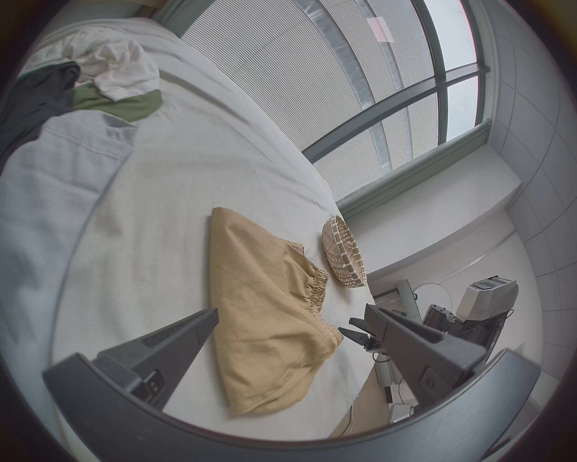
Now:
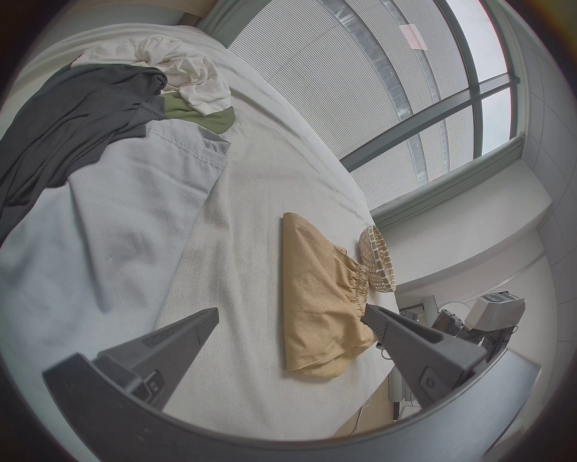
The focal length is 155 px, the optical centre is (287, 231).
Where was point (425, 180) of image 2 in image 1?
[389, 170]
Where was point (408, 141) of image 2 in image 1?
[371, 131]
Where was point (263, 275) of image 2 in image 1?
[177, 295]
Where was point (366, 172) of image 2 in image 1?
[328, 163]
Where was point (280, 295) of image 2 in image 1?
hidden
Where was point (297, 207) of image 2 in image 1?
[235, 201]
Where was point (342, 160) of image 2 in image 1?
[303, 151]
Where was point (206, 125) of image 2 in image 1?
[115, 112]
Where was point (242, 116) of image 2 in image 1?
[172, 100]
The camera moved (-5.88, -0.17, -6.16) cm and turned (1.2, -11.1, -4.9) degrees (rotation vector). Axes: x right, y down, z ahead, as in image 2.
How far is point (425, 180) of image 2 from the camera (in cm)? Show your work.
In image 1: (389, 170)
Lens distortion: too large to triangulate
Depth by eye ≈ 136.0 cm
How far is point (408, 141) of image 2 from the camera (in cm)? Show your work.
In image 1: (371, 131)
Lens distortion: too large to triangulate
Depth by eye ≈ 105.2 cm
